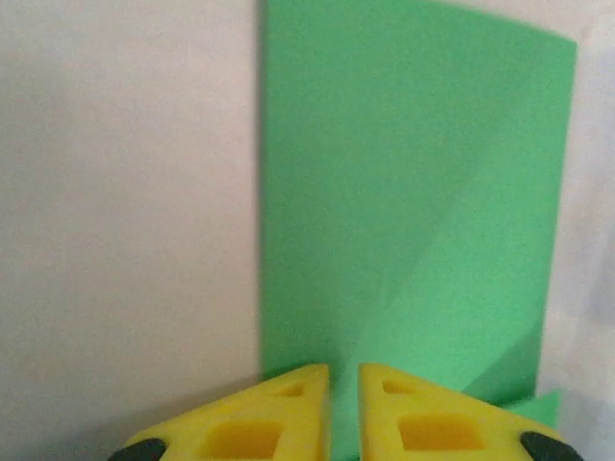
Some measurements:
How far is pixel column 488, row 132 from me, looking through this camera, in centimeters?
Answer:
11.7 cm.
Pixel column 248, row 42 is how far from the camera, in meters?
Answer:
0.076 m.
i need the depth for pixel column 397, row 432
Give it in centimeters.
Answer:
6.5 cm.
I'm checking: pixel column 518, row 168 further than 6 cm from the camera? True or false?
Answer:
True.
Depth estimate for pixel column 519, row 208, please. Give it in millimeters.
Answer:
131 mm.
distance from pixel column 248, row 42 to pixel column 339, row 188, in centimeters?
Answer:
3.2 cm.
